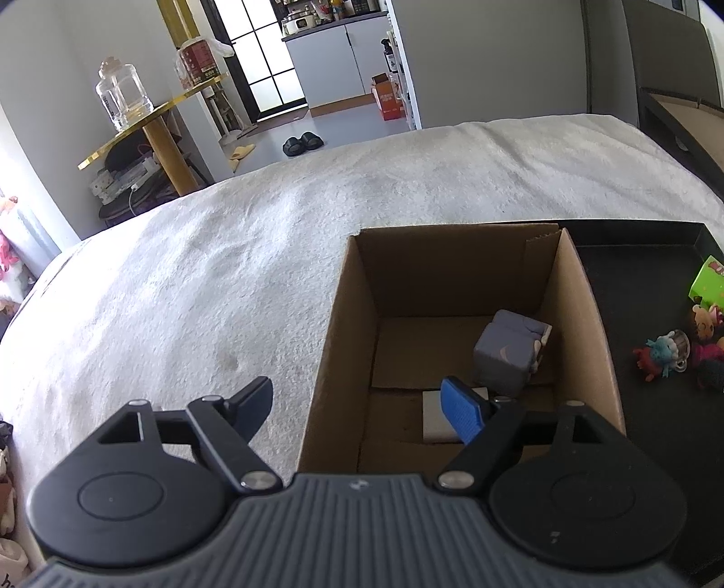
<question>what is distance of the grey-purple cube at (x=507, y=358) to the camera
A. 19.0 cm
B. 40.0 cm</question>
<answer>A</answer>
<question>Can you tell how far the open cardboard box at (x=349, y=317) is from the camera?
A. 39.4 cm
B. 10.8 cm
C. 20.7 cm</question>
<answer>C</answer>
<question>What is the Euclidean distance between the open cardboard box at (x=349, y=317) and the black tray at (x=643, y=281)?
A. 9.3 cm
B. 16.5 cm
C. 29.1 cm</question>
<answer>C</answer>
<question>I'd like the distance from the camera to the white bed cover at (x=226, y=272).
A. 210.6 cm
B. 124.9 cm
C. 74.0 cm
D. 43.9 cm</question>
<answer>D</answer>
<question>Is the surface at (x=450, y=195) further away from the camera than the surface at (x=368, y=459)?
A. Yes
B. No</question>
<answer>A</answer>
<question>From the camera, how far is the black tray at (x=643, y=281)?
A. 16.3 cm
B. 24.1 cm</question>
<answer>B</answer>
<question>I'd like the distance from the camera to the surface at (x=444, y=163).
A. 89.2 cm
B. 49.6 cm
C. 160.4 cm</question>
<answer>B</answer>
